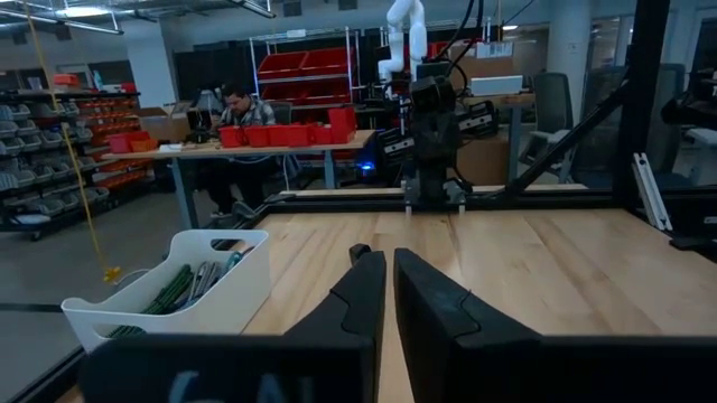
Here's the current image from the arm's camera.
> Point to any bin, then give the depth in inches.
[180, 293], 17.6 inches
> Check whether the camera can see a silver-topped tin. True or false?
False.
